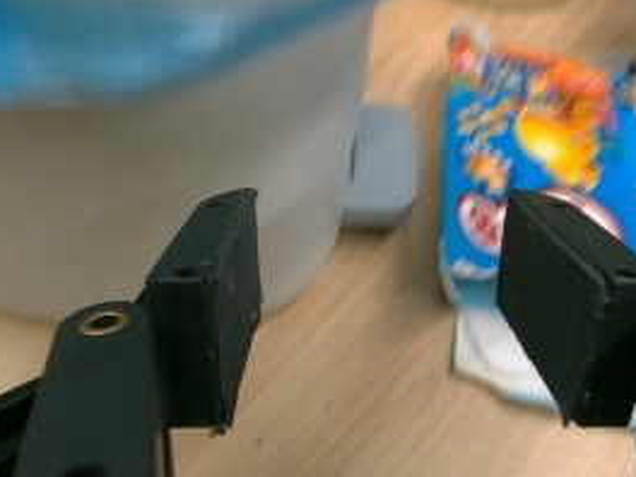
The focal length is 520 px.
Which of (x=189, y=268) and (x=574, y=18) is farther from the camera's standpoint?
(x=574, y=18)

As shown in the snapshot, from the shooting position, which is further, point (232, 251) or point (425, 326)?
point (425, 326)

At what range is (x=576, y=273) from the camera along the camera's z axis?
0.08 metres

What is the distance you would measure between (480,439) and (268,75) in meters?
0.15

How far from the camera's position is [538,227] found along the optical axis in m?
0.09

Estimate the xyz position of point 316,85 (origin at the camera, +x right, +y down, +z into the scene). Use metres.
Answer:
(0.000, -0.039, 0.134)

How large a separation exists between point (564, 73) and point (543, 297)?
226 millimetres

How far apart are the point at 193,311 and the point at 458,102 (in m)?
0.20

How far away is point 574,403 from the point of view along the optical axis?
0.263 feet

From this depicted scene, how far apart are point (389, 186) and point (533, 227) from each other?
12.7cm

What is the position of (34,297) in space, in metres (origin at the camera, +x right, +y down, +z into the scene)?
(-0.101, 0.021, 0.190)

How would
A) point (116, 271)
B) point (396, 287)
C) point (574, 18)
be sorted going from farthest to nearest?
point (574, 18)
point (396, 287)
point (116, 271)

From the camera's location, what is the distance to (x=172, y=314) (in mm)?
78

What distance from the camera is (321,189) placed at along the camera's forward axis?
17.5cm

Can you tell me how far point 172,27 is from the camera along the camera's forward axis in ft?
0.26

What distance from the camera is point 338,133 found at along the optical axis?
16.3 cm

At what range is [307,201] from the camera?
0.17m

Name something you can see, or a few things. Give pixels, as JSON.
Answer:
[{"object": "packet", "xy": [543, 186]}]
